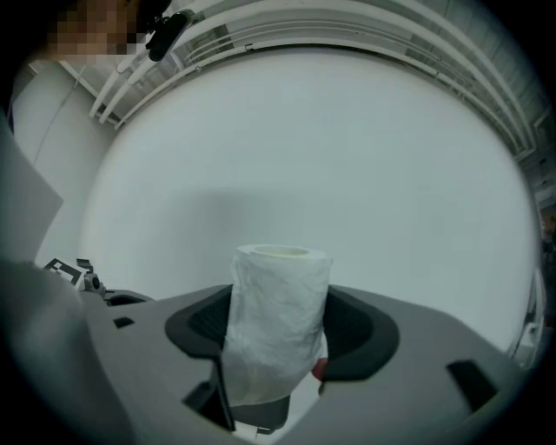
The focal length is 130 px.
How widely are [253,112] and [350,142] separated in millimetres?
264

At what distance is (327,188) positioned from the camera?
0.214m

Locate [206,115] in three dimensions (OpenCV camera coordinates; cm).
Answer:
(-24.4, -35.4, 33.6)

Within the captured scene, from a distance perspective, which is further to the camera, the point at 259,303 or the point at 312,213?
the point at 312,213

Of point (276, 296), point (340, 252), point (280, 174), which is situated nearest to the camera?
point (276, 296)

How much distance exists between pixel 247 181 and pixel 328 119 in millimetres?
241

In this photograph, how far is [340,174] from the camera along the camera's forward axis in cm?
21.7

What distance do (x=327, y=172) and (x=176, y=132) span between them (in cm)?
51.5

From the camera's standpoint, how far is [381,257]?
175 mm

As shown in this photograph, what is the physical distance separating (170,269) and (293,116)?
1.478ft

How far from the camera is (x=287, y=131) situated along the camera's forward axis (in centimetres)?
25.8

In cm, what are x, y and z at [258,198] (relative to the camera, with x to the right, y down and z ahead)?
(-3.7, -3.9, 22.9)

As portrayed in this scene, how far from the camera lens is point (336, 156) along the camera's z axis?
0.743 ft

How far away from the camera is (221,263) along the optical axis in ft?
0.693

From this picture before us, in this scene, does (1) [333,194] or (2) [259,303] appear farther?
(1) [333,194]

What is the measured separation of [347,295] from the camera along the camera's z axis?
63 millimetres

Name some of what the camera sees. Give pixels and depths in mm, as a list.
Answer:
- toilet paper roll (279, 322): 62 mm

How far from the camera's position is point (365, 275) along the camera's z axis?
17.3 cm
